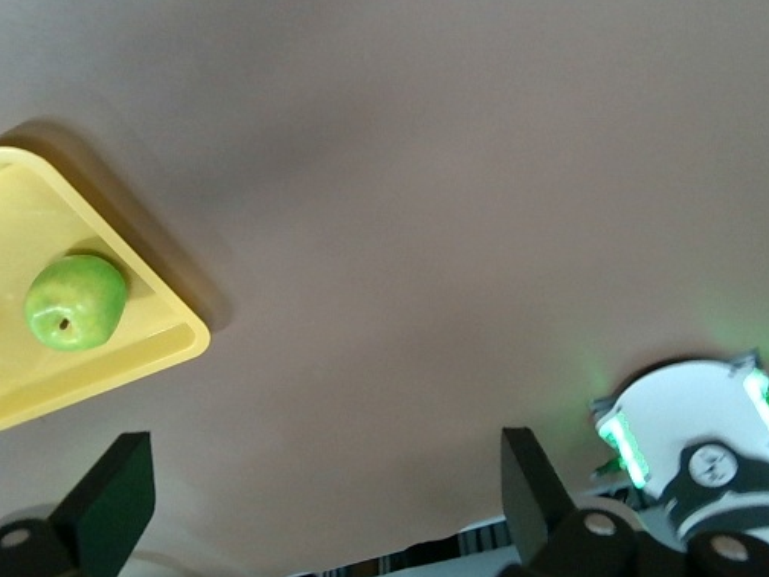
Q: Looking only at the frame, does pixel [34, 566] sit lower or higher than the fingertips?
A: lower
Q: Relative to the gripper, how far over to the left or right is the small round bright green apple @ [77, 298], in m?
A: 0.225 left
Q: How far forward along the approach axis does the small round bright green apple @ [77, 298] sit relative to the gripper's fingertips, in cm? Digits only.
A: 32.1
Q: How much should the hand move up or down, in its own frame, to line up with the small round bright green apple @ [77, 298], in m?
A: 0.038 down
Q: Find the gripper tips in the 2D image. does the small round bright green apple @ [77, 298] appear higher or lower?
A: higher
